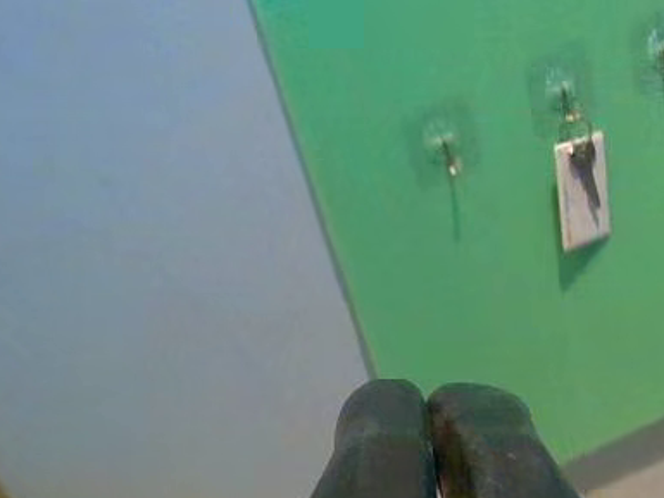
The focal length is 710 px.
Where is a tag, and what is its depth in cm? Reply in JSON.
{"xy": [580, 157], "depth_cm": 51.8}
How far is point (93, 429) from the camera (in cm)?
50.1
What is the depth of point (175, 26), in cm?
42.0
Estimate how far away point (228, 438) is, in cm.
54.0
